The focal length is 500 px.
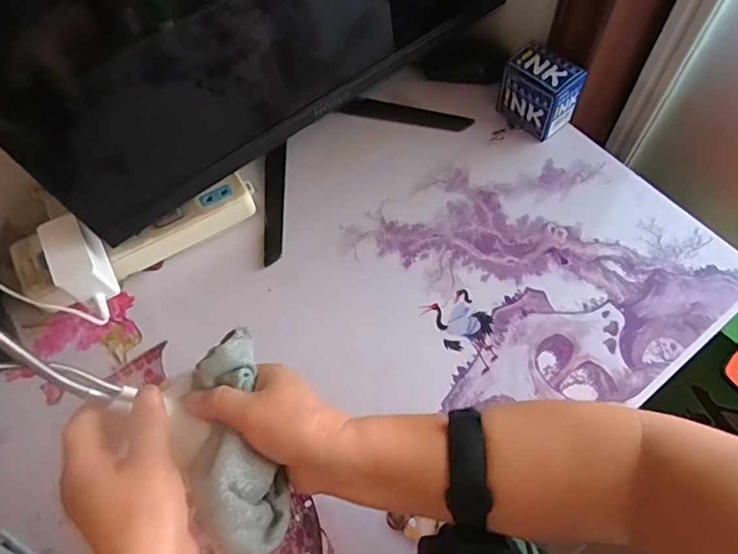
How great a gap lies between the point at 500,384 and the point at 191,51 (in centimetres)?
61.3

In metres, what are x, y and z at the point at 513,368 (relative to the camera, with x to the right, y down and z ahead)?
(0.132, 0.083, 0.449)

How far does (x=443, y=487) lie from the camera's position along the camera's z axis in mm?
308

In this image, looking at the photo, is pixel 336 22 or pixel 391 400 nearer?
pixel 391 400

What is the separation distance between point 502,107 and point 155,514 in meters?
0.510

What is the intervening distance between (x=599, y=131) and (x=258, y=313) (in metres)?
0.499

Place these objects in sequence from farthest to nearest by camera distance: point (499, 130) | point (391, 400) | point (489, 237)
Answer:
point (499, 130) > point (489, 237) > point (391, 400)

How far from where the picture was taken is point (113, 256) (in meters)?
0.498

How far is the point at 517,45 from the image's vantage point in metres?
0.565

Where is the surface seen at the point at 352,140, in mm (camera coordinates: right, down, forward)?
(-18, -158, 583)

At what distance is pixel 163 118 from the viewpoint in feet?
2.138

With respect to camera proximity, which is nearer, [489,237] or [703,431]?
[703,431]

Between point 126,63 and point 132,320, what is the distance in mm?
410

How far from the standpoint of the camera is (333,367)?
1.547 feet

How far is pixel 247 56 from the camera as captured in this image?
697mm

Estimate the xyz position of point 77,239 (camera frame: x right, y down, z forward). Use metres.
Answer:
(-0.260, -0.033, 0.465)

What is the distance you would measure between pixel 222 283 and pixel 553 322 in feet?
1.079

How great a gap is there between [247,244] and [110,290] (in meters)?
0.132

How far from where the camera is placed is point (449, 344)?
468mm

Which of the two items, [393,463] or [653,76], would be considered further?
[653,76]

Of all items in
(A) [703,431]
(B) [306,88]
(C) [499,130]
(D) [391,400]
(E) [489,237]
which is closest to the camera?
(A) [703,431]

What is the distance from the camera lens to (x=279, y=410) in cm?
32.5

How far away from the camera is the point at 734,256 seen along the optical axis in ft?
1.549
